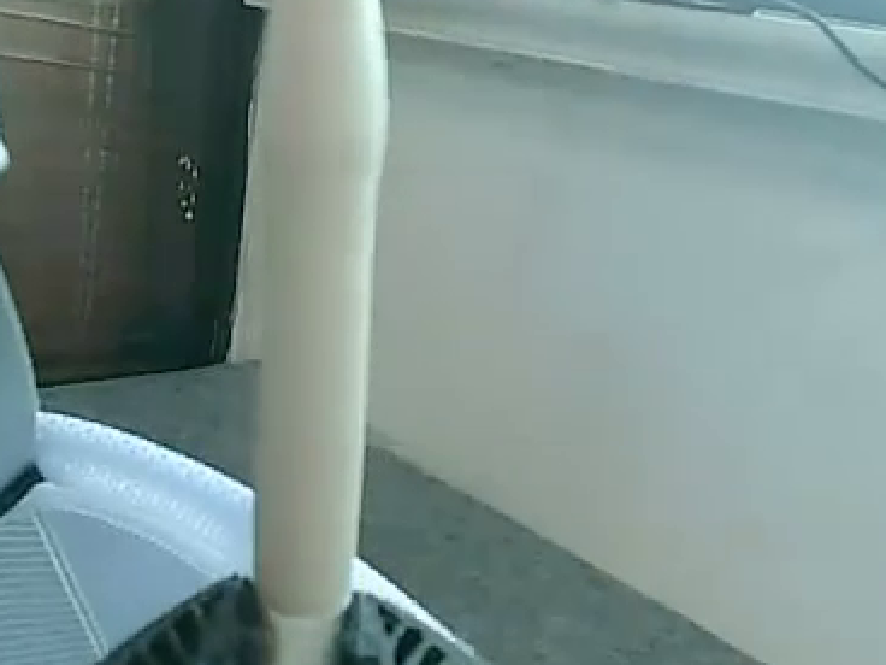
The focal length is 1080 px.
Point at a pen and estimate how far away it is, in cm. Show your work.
Pixel: (311, 239)
Endpoints: (258, 369), (367, 377)
Apparent size = √((367 − 258)² + (377 − 369)²) = 109 px
Actual size ≈ 1.1 cm
Distance = focal length × actual size ÷ apparent size = 1080 × 1.1 ÷ 109 = 10.9 cm
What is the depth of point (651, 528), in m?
0.529
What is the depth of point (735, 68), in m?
0.424
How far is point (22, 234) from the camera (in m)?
0.670
